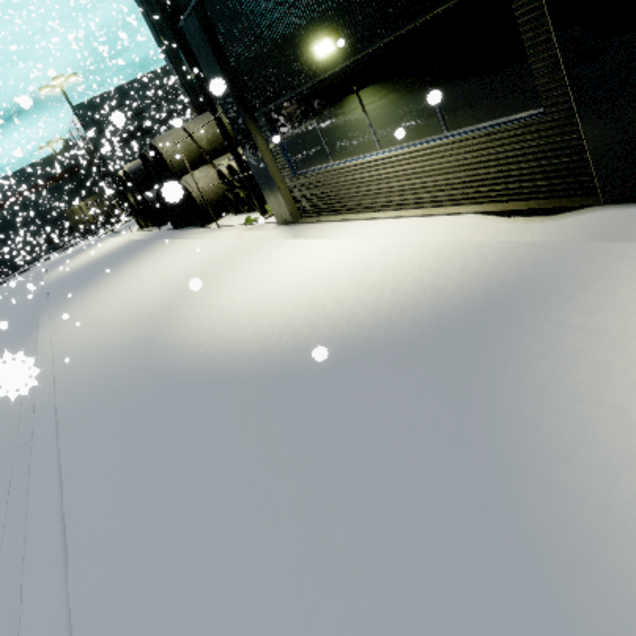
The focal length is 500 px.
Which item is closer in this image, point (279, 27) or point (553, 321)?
point (553, 321)

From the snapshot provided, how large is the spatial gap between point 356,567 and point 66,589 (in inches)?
84.5

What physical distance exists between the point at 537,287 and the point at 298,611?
3.14 metres

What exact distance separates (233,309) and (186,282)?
3547 millimetres

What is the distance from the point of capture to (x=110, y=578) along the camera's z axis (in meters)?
3.39

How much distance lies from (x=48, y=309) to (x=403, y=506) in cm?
1647

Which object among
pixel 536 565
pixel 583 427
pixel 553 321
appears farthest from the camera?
pixel 553 321

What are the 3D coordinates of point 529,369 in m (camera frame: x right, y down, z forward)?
(1.37, 0.32, 3.57)

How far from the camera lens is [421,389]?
384cm

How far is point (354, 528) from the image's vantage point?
297 centimetres

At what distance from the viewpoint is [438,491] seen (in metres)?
2.96

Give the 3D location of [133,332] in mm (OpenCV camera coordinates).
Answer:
(-3349, 264, 8761)

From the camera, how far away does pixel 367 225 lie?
8876mm

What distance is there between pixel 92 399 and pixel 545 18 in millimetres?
6878

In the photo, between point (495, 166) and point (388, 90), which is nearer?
point (495, 166)

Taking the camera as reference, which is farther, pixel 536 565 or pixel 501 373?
pixel 501 373

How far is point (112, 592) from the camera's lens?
3.28 m

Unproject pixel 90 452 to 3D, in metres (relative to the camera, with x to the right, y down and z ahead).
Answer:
(-2.43, 1.43, 5.20)

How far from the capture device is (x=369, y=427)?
3695mm

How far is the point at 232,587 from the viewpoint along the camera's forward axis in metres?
2.94

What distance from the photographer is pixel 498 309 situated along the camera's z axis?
4376 millimetres

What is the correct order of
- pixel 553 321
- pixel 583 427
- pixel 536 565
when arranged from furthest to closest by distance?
1. pixel 553 321
2. pixel 583 427
3. pixel 536 565

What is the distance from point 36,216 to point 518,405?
68992mm
